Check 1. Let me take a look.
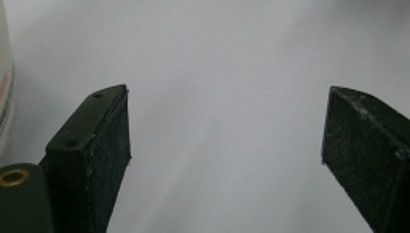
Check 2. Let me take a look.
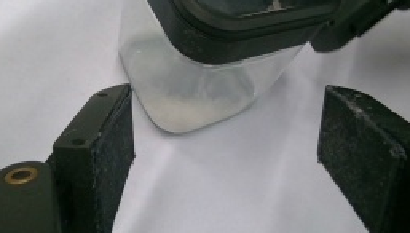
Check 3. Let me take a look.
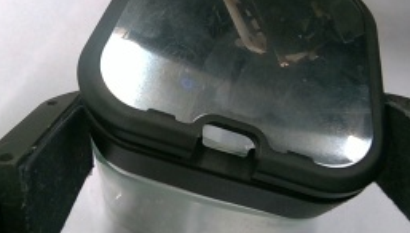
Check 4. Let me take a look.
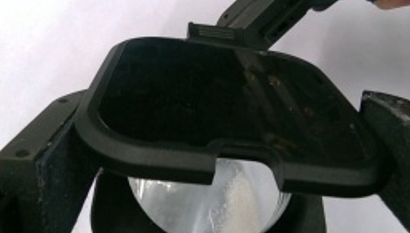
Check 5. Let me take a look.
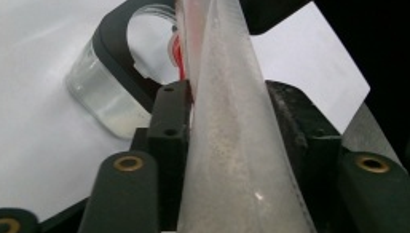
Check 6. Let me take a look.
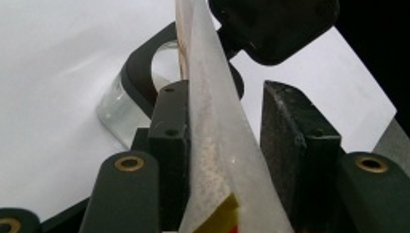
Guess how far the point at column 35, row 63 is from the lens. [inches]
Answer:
Approximately 10.4 inches.
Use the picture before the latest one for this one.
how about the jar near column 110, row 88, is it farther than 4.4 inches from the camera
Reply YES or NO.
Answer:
YES
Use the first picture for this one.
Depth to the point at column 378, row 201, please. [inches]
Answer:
3.2 inches.
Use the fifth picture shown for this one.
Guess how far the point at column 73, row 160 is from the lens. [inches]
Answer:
9.6 inches.
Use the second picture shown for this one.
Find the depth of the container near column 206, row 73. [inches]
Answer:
Maybe 5.8 inches.
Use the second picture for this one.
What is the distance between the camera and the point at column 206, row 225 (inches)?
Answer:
Approximately 6.7 inches.
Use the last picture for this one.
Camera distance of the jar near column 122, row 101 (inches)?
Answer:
Around 9.2 inches.
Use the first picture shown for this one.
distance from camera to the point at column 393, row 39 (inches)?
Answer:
Looks like 9.9 inches.
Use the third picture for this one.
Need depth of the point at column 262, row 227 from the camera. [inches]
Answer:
The point at column 262, row 227 sits about 3.7 inches away.
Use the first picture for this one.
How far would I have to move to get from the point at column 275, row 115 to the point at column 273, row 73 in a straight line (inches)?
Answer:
They're about 1.1 inches apart.
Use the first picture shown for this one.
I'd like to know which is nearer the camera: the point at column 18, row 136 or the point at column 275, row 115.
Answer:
That would be the point at column 18, row 136.
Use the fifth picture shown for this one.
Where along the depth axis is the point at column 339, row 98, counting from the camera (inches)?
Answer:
It's roughly 17.4 inches from the lens.
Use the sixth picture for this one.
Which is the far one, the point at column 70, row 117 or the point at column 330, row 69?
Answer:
The point at column 330, row 69, I'd say.
